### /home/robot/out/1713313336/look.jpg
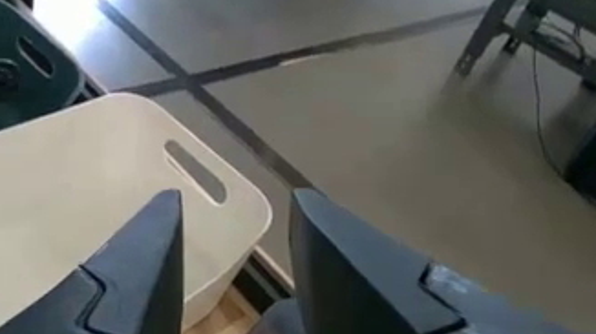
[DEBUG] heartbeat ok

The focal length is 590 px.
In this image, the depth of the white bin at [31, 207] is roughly 0.36 m.
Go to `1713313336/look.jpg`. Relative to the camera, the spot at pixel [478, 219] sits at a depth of 2.12 m.
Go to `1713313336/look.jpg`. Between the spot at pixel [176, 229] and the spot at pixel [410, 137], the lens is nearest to the spot at pixel [176, 229].
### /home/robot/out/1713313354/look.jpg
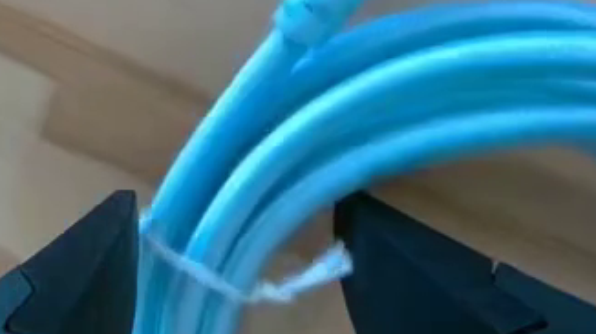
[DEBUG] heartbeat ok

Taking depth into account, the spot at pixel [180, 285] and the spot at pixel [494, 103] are 0.06 m apart.
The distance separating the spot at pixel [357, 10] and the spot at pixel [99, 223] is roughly 0.06 m.
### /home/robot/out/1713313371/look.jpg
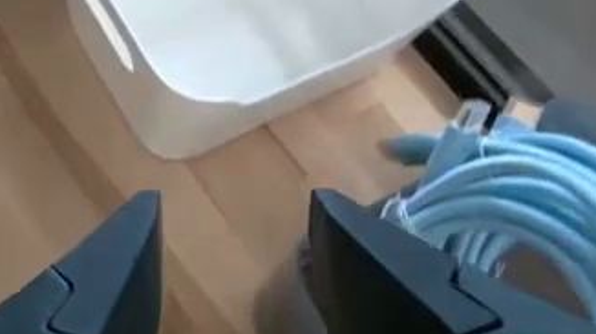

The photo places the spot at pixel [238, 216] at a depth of 0.31 m.
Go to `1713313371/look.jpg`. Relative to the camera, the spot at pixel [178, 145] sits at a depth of 0.29 m.
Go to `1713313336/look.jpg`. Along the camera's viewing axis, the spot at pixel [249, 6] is 2.78 m out.
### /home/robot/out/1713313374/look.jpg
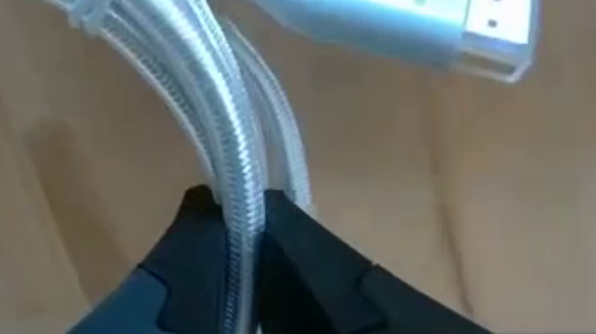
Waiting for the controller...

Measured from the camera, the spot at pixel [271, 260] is 0.09 m away.
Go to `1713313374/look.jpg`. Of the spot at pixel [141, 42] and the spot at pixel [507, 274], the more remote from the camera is the spot at pixel [507, 274].
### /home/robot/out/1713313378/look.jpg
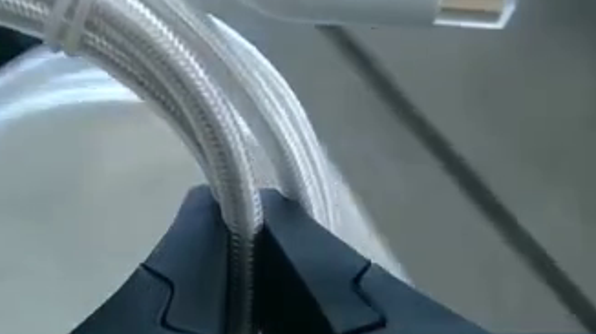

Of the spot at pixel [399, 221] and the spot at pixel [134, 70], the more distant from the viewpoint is the spot at pixel [399, 221].
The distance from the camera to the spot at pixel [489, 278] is 1.49 m.
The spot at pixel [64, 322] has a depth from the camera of 0.22 m.
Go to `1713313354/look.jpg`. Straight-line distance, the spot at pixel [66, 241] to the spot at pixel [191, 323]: 0.04 m.
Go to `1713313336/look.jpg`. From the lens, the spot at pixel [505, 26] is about 3.03 m away.
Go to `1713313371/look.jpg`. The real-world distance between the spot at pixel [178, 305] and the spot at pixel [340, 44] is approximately 0.19 m.
